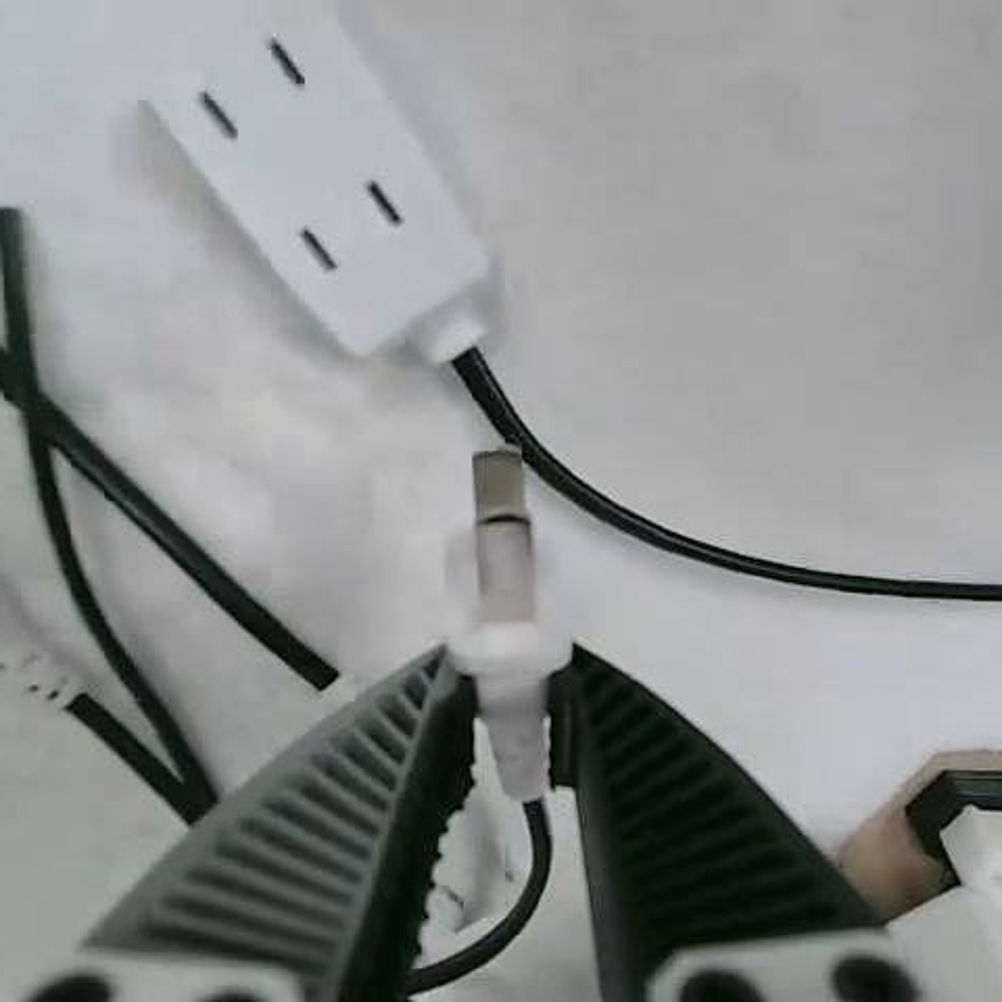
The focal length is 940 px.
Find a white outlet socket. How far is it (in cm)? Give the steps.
Pixel: (320, 178)
Edge pixels: (240, 226), (404, 118)
Apparent size = √((404 − 240)² + (226 − 118)²) = 196 px
True size ≈ 2.8 cm
Depth = focal length × true size / apparent size = 940 × 2.8 / 196 = 13.4 cm
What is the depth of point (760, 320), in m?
0.162
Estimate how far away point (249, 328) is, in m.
0.164
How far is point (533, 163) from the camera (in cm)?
15.3
